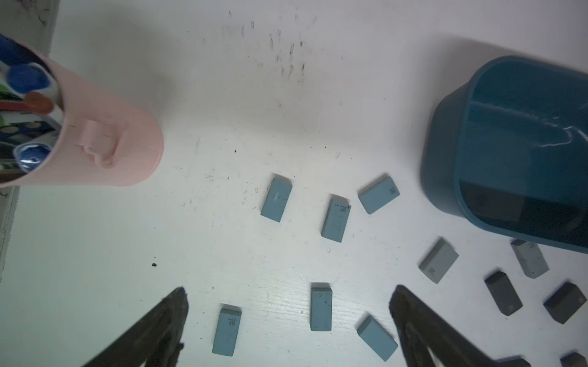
Prompt: If the image were rotated 180 degrees, which side would the gray eraser seen at (442, 256) be on, right or left?
Response: left

Prompt: Where, right or left, would the gray eraser seen at (442, 256) be in a top-bottom flipped copy of the picture?
Response: right

Prompt: Would a small rightward shift of the gripper, as seen by the wrist camera, take it away from or toward the blue eraser seen at (382, 193)?
Response: toward

